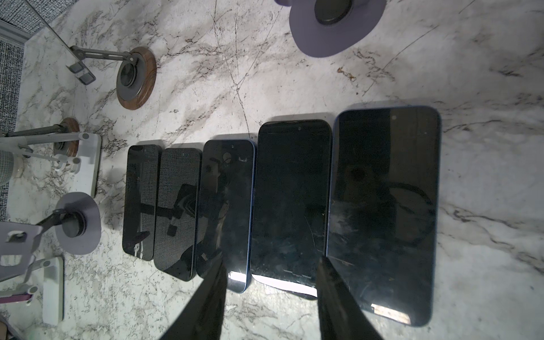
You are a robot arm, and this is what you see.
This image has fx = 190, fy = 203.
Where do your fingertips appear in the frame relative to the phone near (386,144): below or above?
below
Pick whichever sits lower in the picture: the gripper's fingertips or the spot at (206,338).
the spot at (206,338)
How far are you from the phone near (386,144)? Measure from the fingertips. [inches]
4.9 in
